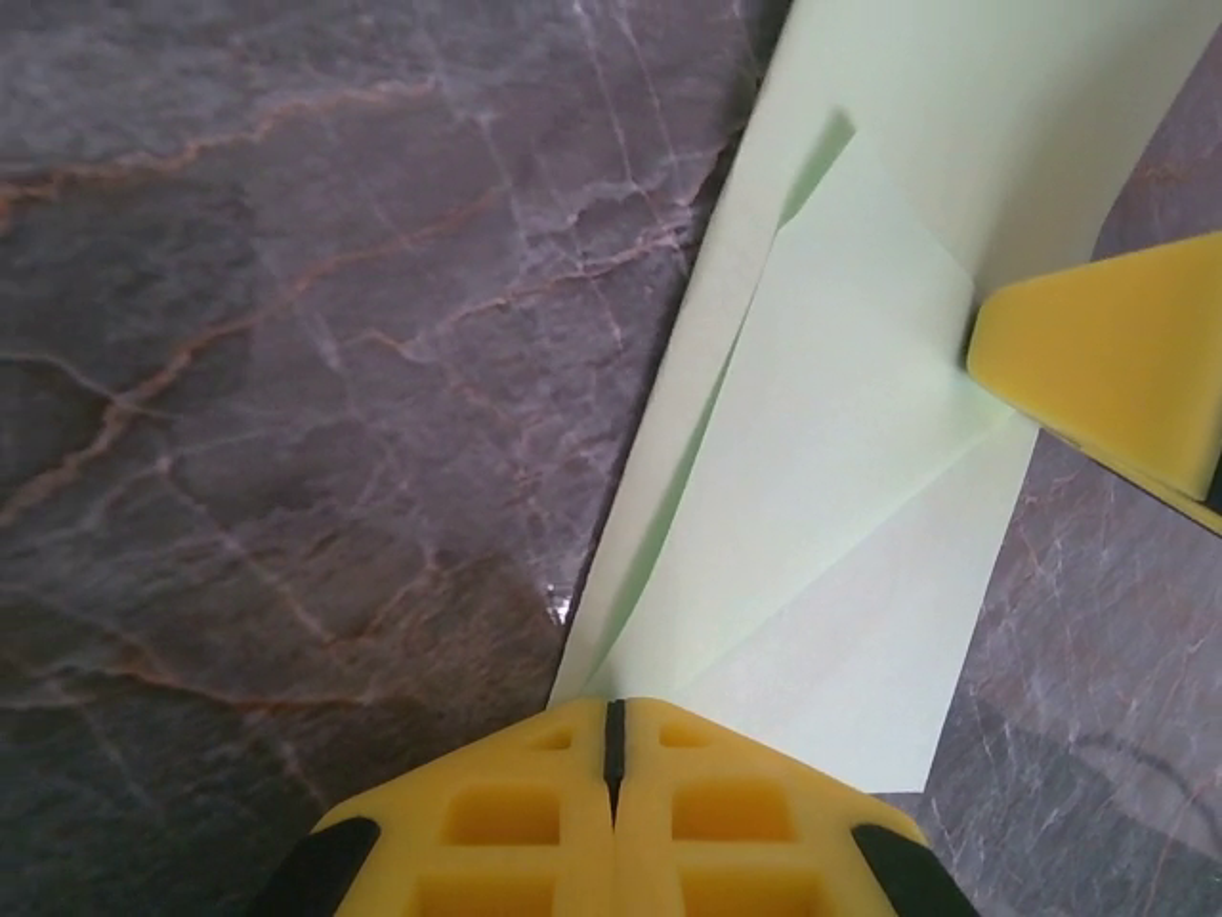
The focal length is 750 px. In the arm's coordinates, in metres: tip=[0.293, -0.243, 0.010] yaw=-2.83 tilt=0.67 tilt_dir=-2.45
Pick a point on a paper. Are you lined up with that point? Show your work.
Paper: pixel (1012, 115)
Spot straight below the gripper: (603, 732)
Offset right in the image ≈ 0.083 m
Offset up in the image ≈ 0.081 m
Image right, in the arm's axes = (cos(yaw), sin(yaw)) = (cos(-2.83), sin(-2.83)) = (-0.952, -0.307)
Image up, in the arm's axes = (-sin(yaw), cos(yaw)) = (0.307, -0.952)
Move = offset right × image right + offset up × image up = 0.083 × (-0.952, -0.307) + 0.081 × (0.307, -0.952) = (-0.054, -0.103) m
Goal = tip + move = (0.293, -0.243) + (-0.054, -0.103) = (0.239, -0.346) m
Length of the move = √((-0.054)² + (-0.103)²) = 0.116 m
Lined up (within 0.02 m)? 0.116 ≥ 0.02, so no
